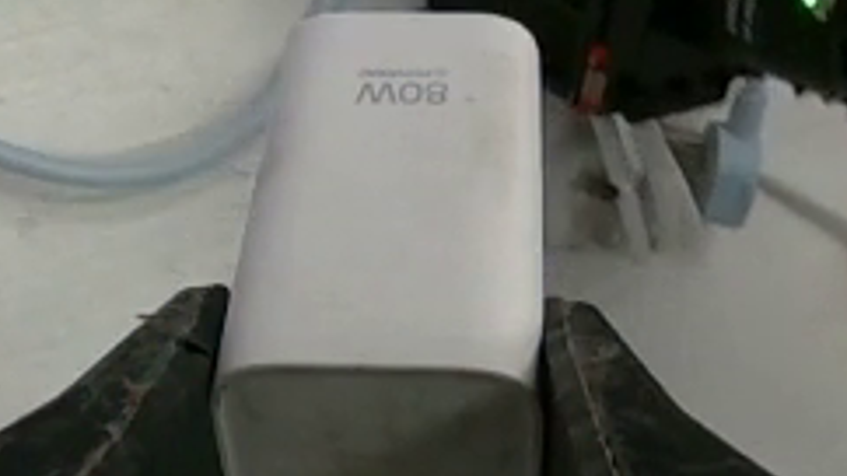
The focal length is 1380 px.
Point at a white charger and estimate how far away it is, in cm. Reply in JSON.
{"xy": [383, 327], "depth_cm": 12.7}
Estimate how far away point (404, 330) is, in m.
0.127
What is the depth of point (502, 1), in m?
0.408
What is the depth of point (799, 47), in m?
0.335
